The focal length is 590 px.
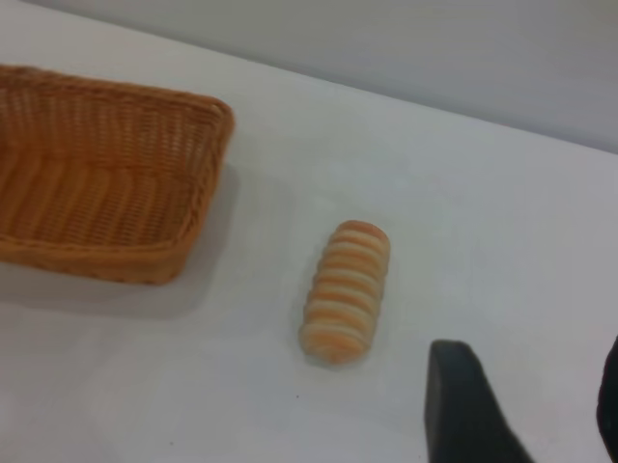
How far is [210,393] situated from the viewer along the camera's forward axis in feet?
1.57

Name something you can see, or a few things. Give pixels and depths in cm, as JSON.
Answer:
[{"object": "bread", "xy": [348, 289], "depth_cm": 50.6}, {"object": "basket", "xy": [98, 174], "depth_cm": 60.7}]

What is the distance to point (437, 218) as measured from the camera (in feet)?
2.05

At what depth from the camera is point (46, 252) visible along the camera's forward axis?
0.45 metres

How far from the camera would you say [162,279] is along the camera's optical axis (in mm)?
513

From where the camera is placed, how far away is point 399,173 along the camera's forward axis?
0.66 meters

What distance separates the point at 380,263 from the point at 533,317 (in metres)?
0.15

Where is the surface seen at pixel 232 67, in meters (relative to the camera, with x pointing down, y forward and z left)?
(-0.220, 0.762, 0.093)

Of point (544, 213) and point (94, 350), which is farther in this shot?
point (544, 213)

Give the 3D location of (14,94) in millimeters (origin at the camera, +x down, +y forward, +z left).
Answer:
(-142, 588, 286)

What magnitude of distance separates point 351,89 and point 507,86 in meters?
0.19

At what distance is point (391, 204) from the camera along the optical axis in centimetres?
63.0

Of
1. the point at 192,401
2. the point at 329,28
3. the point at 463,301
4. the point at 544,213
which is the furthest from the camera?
the point at 329,28

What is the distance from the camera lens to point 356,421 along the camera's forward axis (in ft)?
1.55

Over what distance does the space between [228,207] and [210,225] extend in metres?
0.03

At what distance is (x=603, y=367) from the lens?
526mm

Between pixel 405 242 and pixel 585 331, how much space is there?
0.18 m

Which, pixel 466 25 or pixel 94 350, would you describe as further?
pixel 466 25
